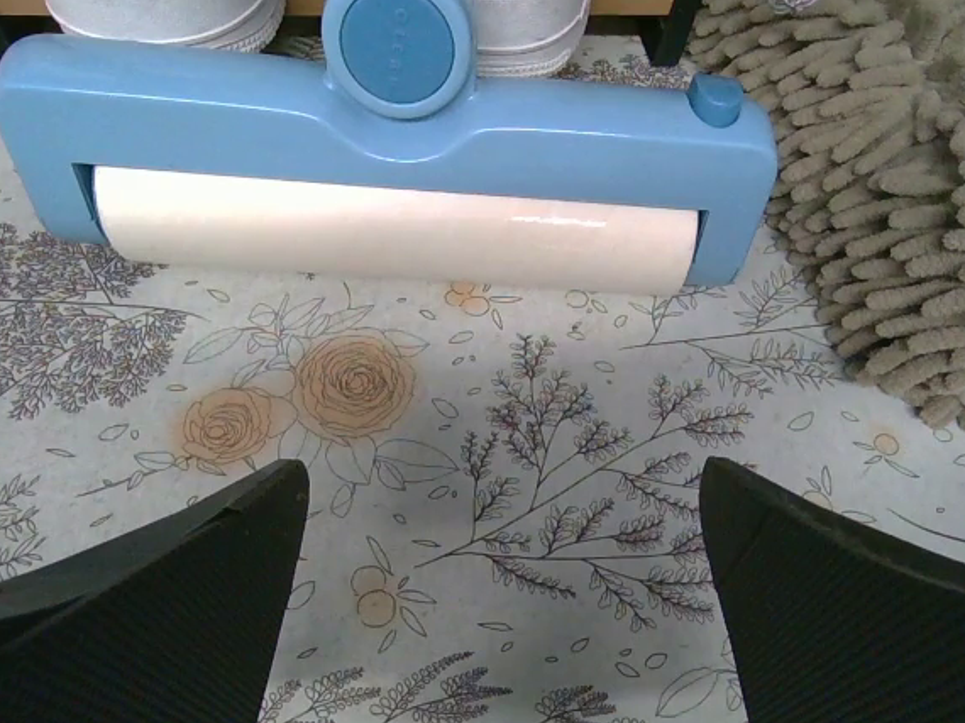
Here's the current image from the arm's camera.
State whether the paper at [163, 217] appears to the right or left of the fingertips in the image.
left
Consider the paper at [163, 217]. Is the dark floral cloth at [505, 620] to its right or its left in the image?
right
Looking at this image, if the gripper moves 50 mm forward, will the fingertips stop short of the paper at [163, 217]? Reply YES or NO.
YES
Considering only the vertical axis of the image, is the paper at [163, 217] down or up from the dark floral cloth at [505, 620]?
up
